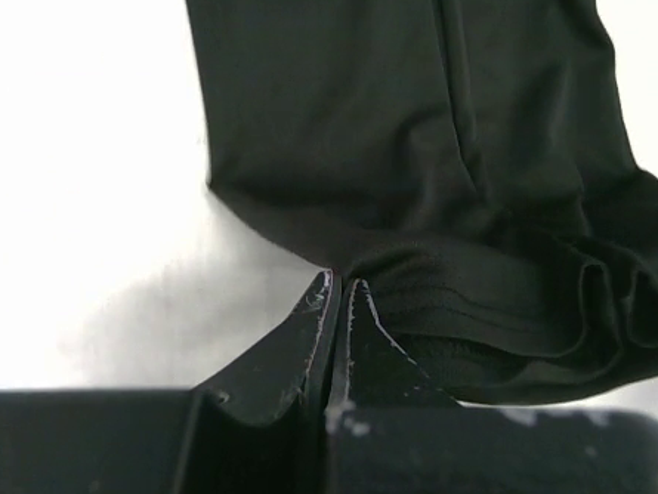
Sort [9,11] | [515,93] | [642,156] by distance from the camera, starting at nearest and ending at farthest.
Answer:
[9,11] < [515,93] < [642,156]

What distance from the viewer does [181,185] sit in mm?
244

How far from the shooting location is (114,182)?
0.237 meters

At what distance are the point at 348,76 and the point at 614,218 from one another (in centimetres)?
14.1

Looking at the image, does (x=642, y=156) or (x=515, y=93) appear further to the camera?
(x=642, y=156)

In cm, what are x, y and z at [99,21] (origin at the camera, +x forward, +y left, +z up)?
(23.3, 9.2, 9.0)

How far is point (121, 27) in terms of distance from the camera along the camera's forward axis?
23.6 cm

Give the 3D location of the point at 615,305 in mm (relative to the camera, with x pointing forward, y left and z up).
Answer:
(225, -114, -23)

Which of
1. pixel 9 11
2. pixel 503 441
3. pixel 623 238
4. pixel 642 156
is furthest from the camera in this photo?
pixel 642 156

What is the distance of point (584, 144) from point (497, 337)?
139mm

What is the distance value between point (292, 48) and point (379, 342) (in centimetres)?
18.8

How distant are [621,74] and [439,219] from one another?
0.493 feet

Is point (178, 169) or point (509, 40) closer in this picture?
point (178, 169)

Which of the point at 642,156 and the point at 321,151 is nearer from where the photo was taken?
the point at 321,151

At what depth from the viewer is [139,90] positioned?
9.39 inches

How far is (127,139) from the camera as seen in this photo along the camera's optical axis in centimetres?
23.8

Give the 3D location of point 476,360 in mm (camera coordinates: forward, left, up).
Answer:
(221, -57, -43)

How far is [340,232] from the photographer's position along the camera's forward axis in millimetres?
252

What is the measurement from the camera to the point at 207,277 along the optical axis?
0.815ft

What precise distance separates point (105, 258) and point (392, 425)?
224 mm

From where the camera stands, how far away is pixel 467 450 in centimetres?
3.2

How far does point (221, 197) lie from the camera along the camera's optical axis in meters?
0.248

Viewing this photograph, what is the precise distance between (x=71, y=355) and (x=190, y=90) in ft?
0.381
